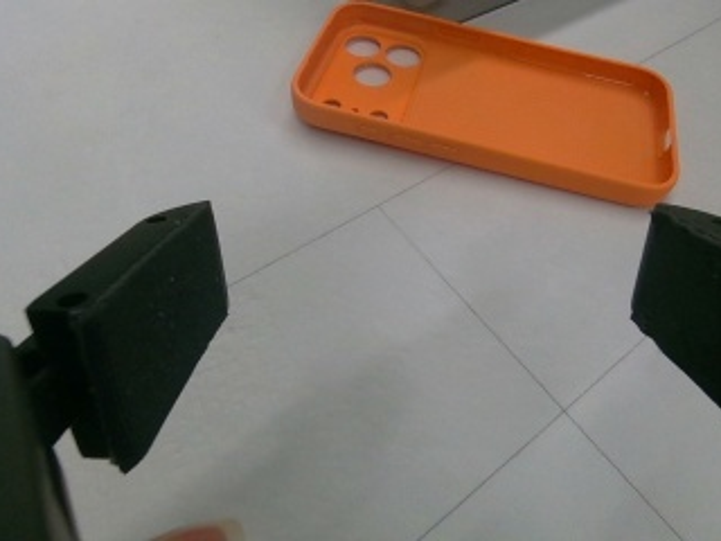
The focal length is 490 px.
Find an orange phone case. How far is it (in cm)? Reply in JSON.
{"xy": [499, 95], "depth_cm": 21.2}
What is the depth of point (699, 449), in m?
0.14
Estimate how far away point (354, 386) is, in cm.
14.2
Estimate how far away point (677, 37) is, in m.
0.25
